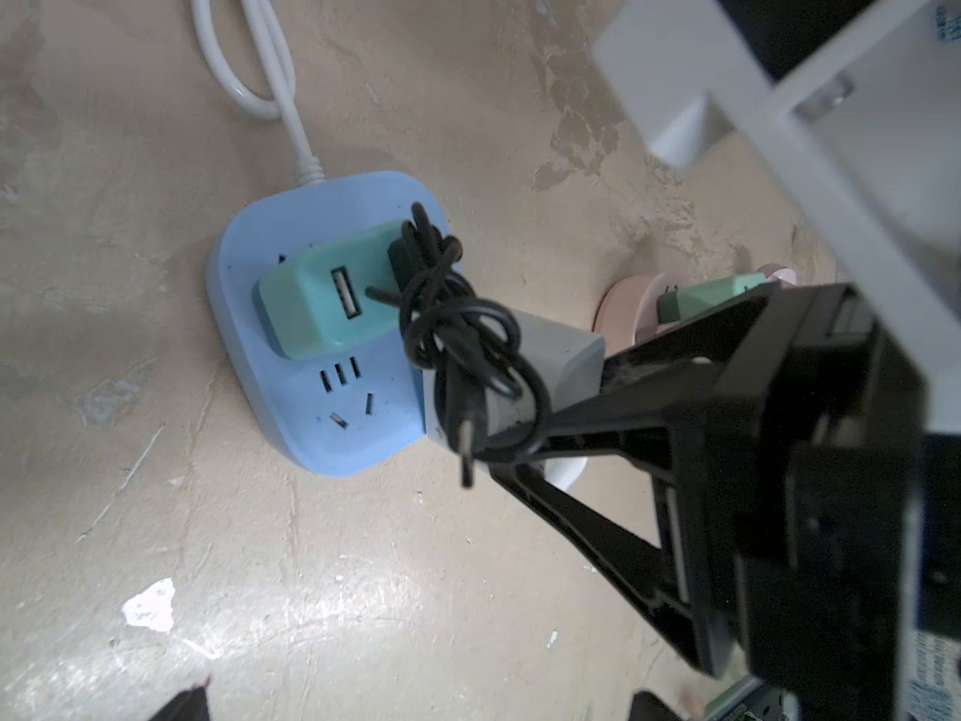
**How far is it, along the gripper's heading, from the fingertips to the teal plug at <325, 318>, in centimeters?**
Counting only the direction the gripper points, the teal plug at <325, 318> is ahead of the jaw tips by 6.7cm.

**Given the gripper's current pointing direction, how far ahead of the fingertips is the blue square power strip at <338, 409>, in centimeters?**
The forward distance from the fingertips along the gripper's pointing direction to the blue square power strip at <338, 409> is 9.1cm.

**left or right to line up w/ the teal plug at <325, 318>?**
The teal plug at <325, 318> is positioned to the gripper's left.

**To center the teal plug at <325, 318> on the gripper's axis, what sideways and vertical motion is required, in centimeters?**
To center the teal plug at <325, 318> on the tool axis, the gripper moves 2.9cm to the left and 4.7cm up.

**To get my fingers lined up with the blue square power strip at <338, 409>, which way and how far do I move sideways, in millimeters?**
I need to move sideways to line up with the blue square power strip at <338, 409>, and the move is 32mm to the left.

